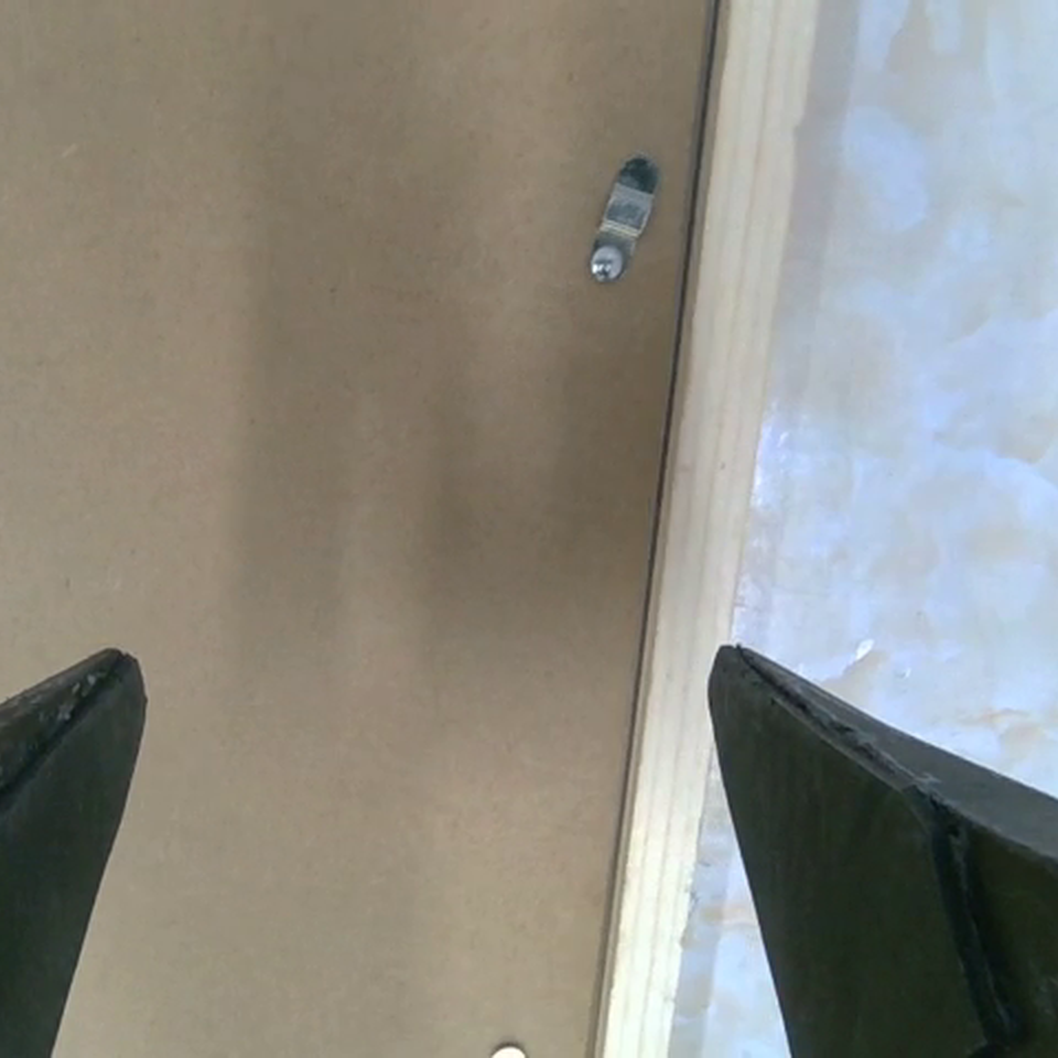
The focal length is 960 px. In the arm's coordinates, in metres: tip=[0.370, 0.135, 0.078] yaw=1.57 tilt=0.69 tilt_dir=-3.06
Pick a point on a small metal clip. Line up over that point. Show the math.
Small metal clip: at (633, 188)
Going straight down, the gripper lands at: (448, 578)
Gap right in the image ~ 0.036 m
Gap up in the image ~ 0.081 m
Image right, in the arm's axes = (cos(yaw), sin(yaw)) = (cos(1.57), sin(1.57)) = (0.001, 1.000)
Image up, in the arm's axes = (-sin(yaw), cos(yaw)) = (-1.000, 0.001)
Move = gap right * image right + gap up * image up = 0.036 * (0.001, 1.000) + 0.081 * (-1.000, 0.001) = (-0.081, 0.036) m
Target = tip + move = (0.370, 0.135) + (-0.081, 0.036) = (0.289, 0.171) m
Length of the move = sqrt((-0.081)**2 + 0.036**2) = 0.089 m
Lined up before the move (within 0.02 m)? 0.089 >= 0.02, so no
